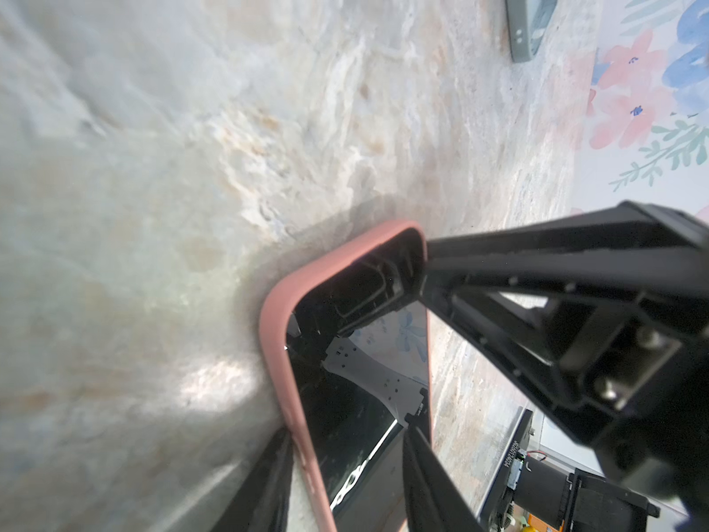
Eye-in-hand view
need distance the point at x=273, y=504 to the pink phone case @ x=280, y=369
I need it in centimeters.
The pink phone case @ x=280, y=369 lies at a distance from the point at x=273, y=504 of about 2.9 cm.
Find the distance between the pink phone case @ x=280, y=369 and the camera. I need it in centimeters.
From the lens, the pink phone case @ x=280, y=369 is about 8.0 cm away.
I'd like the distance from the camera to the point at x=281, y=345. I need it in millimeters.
The point at x=281, y=345 sits 77 mm from the camera.
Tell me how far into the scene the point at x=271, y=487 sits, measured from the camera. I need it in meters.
The estimated depth of the point at x=271, y=487 from the camera is 0.068 m.
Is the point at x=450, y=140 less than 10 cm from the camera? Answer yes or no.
No
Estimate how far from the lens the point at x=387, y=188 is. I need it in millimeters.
From the lens, the point at x=387, y=188 is about 117 mm away.
